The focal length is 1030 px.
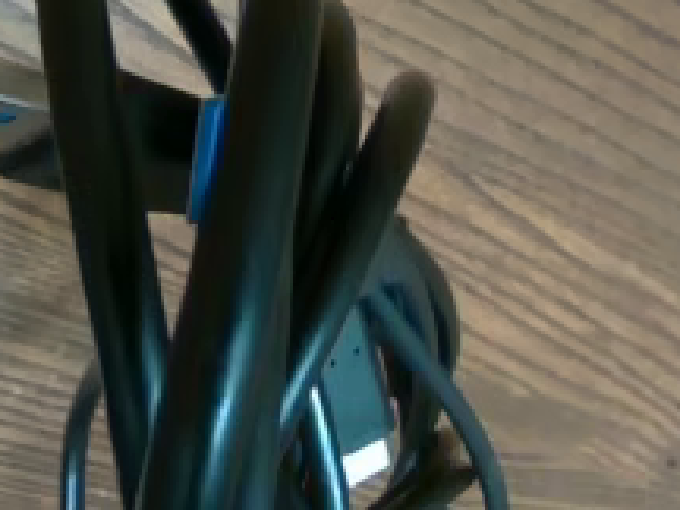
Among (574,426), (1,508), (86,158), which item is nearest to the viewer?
(86,158)

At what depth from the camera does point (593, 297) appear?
354 mm

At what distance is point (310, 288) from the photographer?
103 millimetres

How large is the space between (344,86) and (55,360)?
0.15m

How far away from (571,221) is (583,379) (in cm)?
6.4

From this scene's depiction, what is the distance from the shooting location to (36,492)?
0.25 metres

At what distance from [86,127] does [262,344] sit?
24 millimetres

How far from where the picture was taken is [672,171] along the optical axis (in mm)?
354

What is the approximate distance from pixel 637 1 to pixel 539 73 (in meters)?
0.04

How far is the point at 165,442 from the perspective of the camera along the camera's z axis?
0.08 metres

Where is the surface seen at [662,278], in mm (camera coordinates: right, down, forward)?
(110, 8, 374)

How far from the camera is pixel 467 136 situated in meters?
0.29

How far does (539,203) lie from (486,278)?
2.8cm

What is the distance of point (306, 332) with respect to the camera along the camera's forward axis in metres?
0.10

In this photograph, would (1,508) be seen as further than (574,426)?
No

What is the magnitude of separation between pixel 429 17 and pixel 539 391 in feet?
0.47

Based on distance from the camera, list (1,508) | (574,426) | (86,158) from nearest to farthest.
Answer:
(86,158)
(1,508)
(574,426)

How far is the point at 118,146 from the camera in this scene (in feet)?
0.28

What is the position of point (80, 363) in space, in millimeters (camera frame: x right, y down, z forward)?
(-63, 26, 243)

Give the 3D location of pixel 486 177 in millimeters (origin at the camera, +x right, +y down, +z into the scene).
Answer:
(41, -22, 303)

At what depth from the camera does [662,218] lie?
361 millimetres
